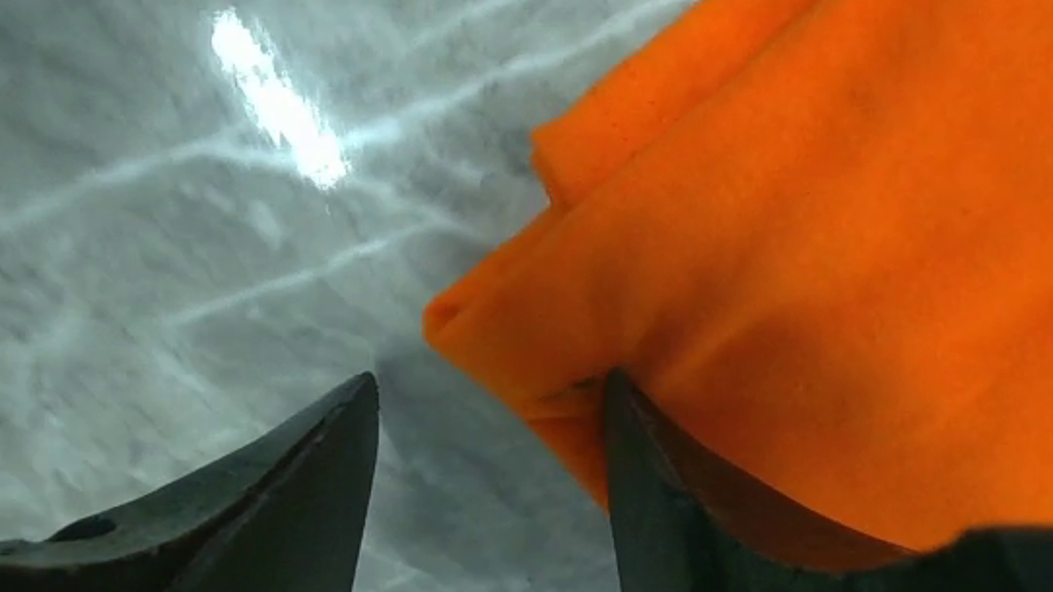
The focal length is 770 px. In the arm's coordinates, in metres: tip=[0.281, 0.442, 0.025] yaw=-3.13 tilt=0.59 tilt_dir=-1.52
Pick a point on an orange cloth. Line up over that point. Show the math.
Orange cloth: pixel (849, 208)
Going straight down, the gripper lands at: (487, 396)
Gap right in the image ~ 0.061 m
Gap up in the image ~ 0.039 m
Image right, in the arm's axes = (cos(yaw), sin(yaw)) = (cos(-3.13), sin(-3.13)) = (-1.000, -0.012)
Image up, in the arm's axes = (-sin(yaw), cos(yaw)) = (0.012, -1.000)
Move = gap right * image right + gap up * image up = 0.061 * (-1.000, -0.012) + 0.039 * (0.012, -1.000) = (-0.061, -0.040) m
Goal = tip + move = (0.281, 0.442) + (-0.061, -0.040) = (0.220, 0.402) m
Distance to move = sqrt((-0.061)**2 + (-0.040)**2) = 0.073 m
Lined up before the move (within 0.02 m)? 0.073 >= 0.02, so no
